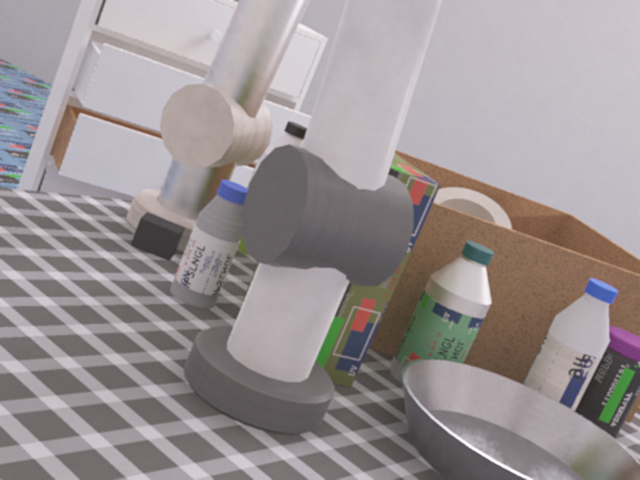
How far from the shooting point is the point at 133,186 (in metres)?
2.404

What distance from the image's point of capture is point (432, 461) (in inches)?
33.32

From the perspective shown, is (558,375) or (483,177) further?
(483,177)

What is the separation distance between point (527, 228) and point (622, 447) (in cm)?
50.9

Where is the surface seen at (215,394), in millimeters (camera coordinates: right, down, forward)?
(-81, 119, 784)

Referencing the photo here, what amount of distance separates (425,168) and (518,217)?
16.0cm

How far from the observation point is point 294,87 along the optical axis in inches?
102.66

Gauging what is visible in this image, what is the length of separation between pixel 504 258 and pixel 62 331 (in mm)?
488

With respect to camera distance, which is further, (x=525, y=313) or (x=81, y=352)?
(x=525, y=313)

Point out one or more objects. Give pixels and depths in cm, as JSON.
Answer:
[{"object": "bottle", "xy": [573, 346], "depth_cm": 100.7}]

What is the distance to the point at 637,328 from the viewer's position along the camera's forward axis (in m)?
1.157

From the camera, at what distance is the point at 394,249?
786 mm

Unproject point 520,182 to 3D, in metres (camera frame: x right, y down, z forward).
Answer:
(0.848, -0.243, 4.298)

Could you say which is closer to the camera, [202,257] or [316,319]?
[316,319]

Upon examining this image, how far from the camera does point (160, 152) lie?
239.6cm

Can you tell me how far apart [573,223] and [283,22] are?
0.548 m

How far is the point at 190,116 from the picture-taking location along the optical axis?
1109mm

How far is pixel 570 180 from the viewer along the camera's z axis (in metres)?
4.219
